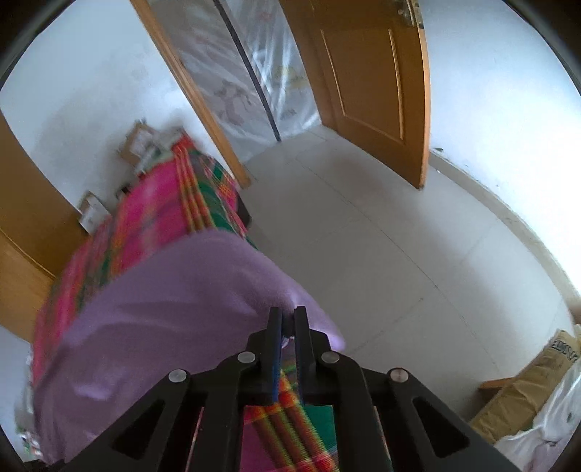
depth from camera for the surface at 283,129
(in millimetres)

1563 mm

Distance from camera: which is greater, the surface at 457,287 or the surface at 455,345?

the surface at 457,287

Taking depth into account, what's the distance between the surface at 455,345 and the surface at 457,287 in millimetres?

238 mm

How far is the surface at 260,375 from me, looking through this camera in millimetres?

74 mm

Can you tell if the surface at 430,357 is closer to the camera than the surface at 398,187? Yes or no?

yes

